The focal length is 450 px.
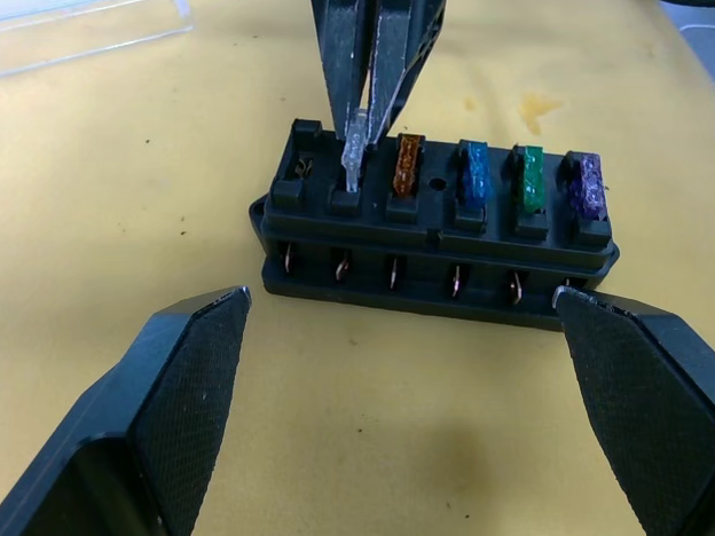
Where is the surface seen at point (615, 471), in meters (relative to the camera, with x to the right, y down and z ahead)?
(0.046, 0.037, 0.080)

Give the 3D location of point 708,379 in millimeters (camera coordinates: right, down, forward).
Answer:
(49, 15, 61)

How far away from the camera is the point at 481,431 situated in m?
0.115

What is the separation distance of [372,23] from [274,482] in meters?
0.112

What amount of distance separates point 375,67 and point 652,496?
0.314ft

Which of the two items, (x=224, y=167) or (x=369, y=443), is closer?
(x=369, y=443)

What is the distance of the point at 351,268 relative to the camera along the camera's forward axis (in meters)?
0.132

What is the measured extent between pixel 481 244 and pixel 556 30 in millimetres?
168

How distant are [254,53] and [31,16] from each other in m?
0.112

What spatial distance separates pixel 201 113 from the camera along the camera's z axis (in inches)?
7.29

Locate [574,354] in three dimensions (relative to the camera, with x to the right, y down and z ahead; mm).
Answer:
(46, 18, 96)

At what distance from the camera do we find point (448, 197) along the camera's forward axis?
124mm

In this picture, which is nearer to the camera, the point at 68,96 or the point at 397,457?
the point at 397,457

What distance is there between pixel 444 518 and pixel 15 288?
0.140 metres

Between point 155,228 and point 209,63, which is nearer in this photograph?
point 155,228

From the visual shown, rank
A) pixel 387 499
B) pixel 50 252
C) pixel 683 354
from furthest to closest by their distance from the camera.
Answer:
pixel 50 252 → pixel 387 499 → pixel 683 354

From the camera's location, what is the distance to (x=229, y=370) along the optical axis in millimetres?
91

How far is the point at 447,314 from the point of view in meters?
0.134

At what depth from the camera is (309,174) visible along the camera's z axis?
128 millimetres

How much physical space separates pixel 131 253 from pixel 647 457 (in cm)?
14.5

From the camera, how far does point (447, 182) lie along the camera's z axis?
127 mm

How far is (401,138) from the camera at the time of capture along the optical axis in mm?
128

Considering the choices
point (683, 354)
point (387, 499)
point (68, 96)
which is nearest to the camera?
point (683, 354)
